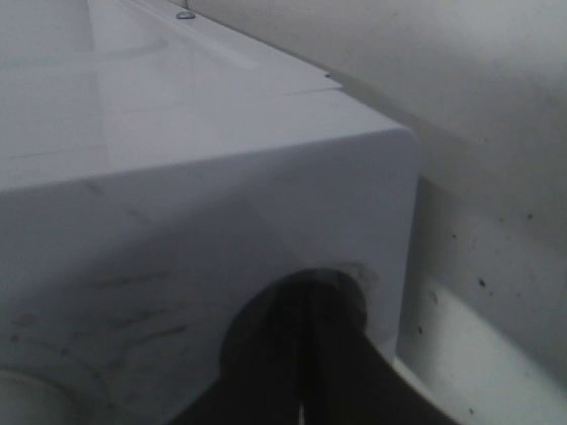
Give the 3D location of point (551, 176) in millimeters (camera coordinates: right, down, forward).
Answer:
(53, -7, 99)

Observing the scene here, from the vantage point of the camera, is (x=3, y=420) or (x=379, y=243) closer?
(x=3, y=420)

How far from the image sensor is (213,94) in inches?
4.72

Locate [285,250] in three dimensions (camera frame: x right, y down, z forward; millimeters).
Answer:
(0, 7, 99)

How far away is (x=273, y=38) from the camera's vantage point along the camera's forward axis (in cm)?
20.7

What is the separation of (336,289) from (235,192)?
0.035 metres

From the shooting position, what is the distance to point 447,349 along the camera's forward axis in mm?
140

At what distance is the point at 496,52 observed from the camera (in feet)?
0.343

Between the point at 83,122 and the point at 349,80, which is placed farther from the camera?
the point at 349,80

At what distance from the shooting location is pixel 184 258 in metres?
0.090

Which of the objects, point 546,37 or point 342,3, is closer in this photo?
point 546,37

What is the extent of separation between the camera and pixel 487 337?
12.4cm

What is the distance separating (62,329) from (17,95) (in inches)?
2.25

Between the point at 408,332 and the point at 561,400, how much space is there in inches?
2.06

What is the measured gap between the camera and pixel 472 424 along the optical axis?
137 millimetres

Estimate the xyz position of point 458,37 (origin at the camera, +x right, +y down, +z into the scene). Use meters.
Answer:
(0.040, -0.040, 0.114)

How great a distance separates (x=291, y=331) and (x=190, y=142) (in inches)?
1.54

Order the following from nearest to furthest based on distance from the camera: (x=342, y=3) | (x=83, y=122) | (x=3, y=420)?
1. (x=3, y=420)
2. (x=83, y=122)
3. (x=342, y=3)

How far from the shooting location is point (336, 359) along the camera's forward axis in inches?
3.31

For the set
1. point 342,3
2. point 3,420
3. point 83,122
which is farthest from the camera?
point 342,3

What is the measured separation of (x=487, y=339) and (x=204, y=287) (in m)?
0.073

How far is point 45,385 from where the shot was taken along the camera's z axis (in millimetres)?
86

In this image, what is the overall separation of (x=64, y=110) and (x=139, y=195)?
0.120ft
